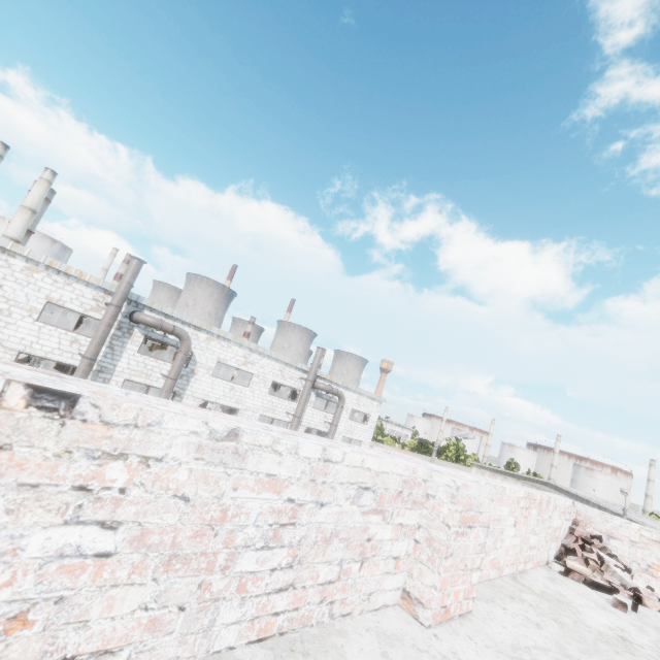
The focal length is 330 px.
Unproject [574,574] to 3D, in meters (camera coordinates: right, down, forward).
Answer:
(2.83, 2.83, 3.82)

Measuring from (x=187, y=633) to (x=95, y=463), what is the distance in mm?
727

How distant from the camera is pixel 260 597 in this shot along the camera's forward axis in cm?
134

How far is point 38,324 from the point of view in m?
15.5

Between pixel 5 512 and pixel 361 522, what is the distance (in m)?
1.44

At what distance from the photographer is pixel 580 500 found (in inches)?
1293

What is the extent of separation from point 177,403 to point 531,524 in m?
4.03

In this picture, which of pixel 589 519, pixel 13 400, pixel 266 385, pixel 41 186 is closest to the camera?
pixel 13 400

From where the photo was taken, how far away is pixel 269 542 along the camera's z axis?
53.2 inches

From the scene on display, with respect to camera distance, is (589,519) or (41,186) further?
(41,186)

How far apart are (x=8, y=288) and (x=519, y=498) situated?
66.3 ft

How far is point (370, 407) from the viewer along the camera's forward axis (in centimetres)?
3147

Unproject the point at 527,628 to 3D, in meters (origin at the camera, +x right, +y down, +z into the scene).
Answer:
(1.35, 2.04, 2.26)

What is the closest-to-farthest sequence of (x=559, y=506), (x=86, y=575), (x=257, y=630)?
(x=86, y=575) < (x=257, y=630) < (x=559, y=506)

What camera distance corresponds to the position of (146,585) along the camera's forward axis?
41.4 inches

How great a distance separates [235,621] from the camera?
1271 mm

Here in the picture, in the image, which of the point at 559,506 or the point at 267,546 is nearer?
the point at 267,546

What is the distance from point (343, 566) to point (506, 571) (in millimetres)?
2500

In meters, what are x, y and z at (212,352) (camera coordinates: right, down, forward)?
(-7.47, 1.41, 21.05)

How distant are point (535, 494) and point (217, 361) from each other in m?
20.2

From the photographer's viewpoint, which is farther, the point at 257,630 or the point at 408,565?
the point at 408,565

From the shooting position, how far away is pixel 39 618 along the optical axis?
0.88 meters

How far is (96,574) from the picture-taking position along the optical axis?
37.8 inches
